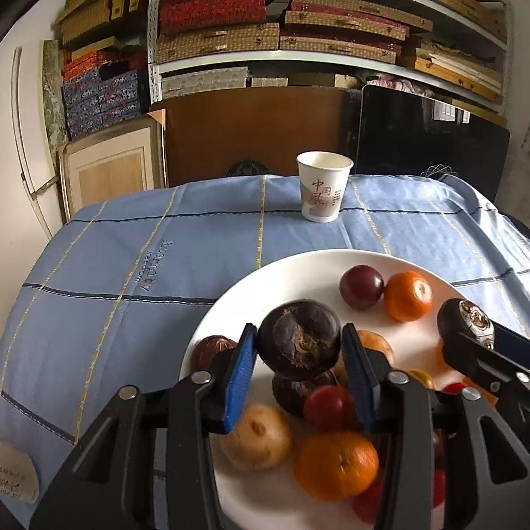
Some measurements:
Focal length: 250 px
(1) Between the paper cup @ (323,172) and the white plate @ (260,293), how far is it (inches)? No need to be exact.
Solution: 7 in
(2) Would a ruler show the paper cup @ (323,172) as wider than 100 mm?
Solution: No
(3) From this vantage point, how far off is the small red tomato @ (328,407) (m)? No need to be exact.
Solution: 0.12 m
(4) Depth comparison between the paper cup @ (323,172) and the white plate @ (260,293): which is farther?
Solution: The paper cup
